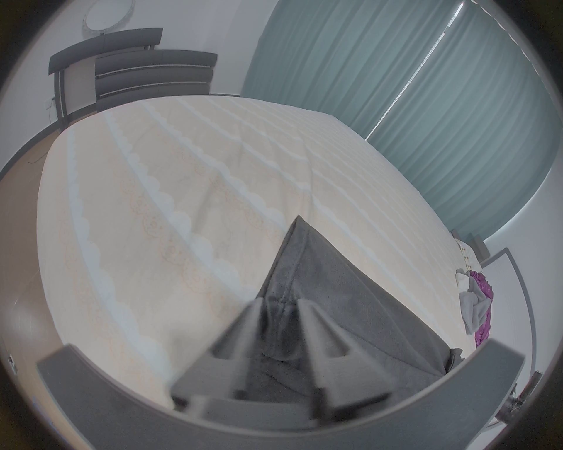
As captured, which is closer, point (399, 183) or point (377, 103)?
point (399, 183)

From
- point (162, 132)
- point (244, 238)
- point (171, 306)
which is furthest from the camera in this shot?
point (162, 132)

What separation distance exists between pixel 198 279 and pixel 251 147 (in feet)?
0.68

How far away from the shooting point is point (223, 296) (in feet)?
0.33

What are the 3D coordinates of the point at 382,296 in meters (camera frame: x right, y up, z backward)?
(0.120, -0.085, -0.149)

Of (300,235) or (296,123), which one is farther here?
(296,123)

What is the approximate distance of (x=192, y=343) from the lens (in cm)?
7.4

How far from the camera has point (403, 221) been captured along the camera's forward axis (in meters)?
0.34

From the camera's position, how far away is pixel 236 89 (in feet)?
4.88

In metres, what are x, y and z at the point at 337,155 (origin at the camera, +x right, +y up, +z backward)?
(0.156, 0.193, -0.381)

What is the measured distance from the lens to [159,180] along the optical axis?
4.93 inches

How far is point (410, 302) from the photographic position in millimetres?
177

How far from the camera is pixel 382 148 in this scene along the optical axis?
116.1cm

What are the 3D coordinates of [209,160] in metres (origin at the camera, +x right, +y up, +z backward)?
(-0.089, 0.080, -0.170)

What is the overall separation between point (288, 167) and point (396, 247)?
244 mm

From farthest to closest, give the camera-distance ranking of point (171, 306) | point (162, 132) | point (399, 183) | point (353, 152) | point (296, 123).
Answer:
point (399, 183) → point (353, 152) → point (296, 123) → point (162, 132) → point (171, 306)

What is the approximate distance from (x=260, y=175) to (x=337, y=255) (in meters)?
0.14

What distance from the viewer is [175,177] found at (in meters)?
0.14

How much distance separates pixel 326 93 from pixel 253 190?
5.438 feet

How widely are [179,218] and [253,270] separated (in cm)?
7.7

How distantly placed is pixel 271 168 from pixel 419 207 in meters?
0.75

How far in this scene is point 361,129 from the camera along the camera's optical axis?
1.17 m
